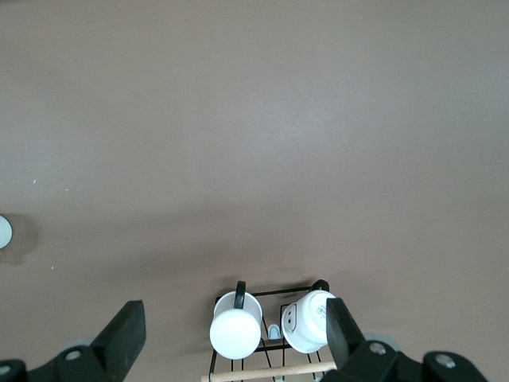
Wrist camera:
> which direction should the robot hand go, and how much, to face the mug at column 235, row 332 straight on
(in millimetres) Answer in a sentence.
The end effector points straight at the mug at column 235, row 332 after shifting 21 millimeters left and 221 millimeters down.
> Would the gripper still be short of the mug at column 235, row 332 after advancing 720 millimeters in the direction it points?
no
